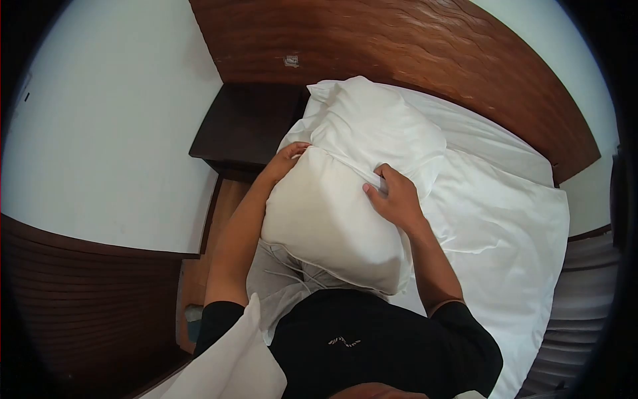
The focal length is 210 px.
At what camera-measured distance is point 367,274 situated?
15.78 inches

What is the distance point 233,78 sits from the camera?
95.9 centimetres

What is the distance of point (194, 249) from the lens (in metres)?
0.991

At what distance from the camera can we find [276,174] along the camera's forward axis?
45.4cm

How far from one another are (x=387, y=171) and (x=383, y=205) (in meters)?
0.065

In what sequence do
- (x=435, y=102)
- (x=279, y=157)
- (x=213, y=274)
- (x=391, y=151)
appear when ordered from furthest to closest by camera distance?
1. (x=435, y=102)
2. (x=279, y=157)
3. (x=391, y=151)
4. (x=213, y=274)

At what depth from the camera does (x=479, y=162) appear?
23.55 inches

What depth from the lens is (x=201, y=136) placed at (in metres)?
0.917

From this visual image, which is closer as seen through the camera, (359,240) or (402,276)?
(359,240)

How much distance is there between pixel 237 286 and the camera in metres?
0.349

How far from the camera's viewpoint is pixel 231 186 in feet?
4.389

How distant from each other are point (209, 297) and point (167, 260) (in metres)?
1.194

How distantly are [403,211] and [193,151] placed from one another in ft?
3.209

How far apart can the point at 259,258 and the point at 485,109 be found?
127.9 cm

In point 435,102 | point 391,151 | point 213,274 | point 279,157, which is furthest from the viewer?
point 435,102

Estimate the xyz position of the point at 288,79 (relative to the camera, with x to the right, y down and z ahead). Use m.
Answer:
(-0.132, -0.634, 0.931)

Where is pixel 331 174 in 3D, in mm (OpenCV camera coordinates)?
(35, -53, 403)

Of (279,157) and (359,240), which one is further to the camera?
(279,157)

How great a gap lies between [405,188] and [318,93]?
51.4 centimetres

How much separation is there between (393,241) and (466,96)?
911 mm

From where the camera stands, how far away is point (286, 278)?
0.563 metres

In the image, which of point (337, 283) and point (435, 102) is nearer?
point (337, 283)

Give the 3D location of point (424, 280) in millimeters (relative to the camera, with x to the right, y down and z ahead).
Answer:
(226, 163, 354)
